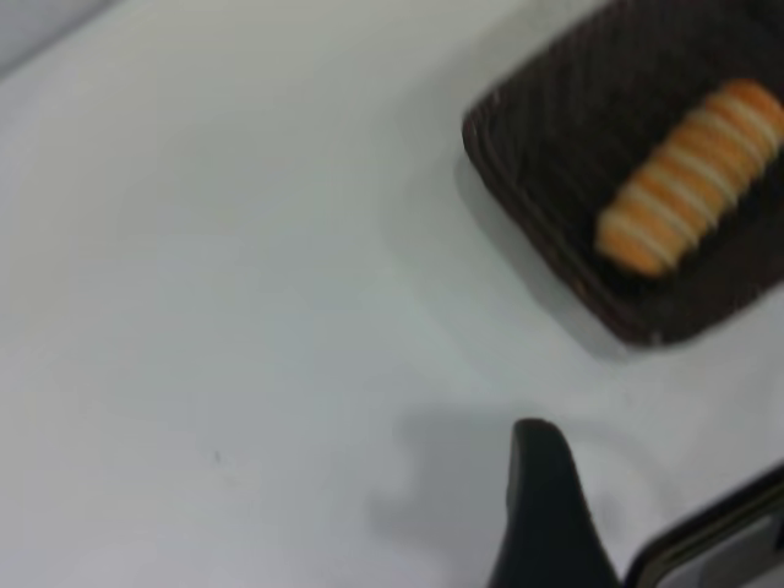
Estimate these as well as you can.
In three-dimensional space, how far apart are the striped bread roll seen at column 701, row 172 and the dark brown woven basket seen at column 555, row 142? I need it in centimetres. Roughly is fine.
10
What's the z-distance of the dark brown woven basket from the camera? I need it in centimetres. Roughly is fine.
53
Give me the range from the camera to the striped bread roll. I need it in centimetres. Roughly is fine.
47
